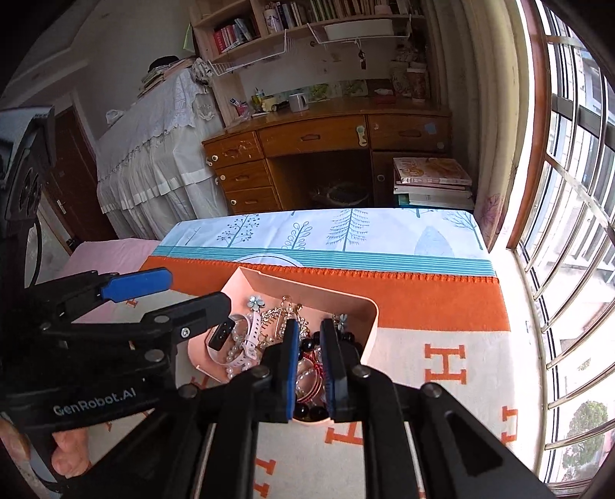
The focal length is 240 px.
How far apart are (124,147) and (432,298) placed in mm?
1991

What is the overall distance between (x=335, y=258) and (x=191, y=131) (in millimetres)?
1247

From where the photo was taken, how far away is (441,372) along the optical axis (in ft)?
0.607

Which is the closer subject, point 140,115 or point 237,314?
point 237,314

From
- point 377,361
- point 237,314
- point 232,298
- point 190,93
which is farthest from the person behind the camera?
point 190,93

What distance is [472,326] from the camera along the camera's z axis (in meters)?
0.206

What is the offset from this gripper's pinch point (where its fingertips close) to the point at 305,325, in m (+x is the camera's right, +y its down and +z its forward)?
(-0.004, 0.031, 0.124)

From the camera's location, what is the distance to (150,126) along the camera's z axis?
103.2 centimetres

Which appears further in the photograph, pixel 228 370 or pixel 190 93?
pixel 190 93

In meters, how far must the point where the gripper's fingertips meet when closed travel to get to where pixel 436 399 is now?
0.084

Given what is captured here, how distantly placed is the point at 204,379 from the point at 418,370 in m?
0.236

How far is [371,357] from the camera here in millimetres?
219

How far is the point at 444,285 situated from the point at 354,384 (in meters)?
0.234

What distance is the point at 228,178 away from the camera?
3.828 ft

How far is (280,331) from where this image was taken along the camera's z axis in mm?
256

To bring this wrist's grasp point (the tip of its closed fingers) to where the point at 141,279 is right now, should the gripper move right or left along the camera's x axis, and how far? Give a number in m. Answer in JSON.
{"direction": "left", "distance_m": 0.123}

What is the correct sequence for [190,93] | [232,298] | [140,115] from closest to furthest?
[232,298] < [190,93] < [140,115]

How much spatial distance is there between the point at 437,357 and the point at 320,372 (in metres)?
0.119

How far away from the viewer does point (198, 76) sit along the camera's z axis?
889 millimetres

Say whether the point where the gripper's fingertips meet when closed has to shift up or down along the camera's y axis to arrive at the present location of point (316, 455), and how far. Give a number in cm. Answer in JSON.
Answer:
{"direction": "down", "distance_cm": 13.6}

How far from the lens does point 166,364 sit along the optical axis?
2.41 inches

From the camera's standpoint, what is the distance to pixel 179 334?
9.1 cm

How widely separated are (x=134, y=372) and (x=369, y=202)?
123.9cm

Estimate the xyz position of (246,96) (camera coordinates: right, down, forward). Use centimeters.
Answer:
(-41.1, -110.9, 122.2)

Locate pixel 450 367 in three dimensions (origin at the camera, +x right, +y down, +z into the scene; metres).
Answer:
(0.141, 0.103, 0.185)

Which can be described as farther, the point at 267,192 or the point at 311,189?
the point at 311,189

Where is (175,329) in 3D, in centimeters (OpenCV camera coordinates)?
(-5.9, 2.9, 8.9)
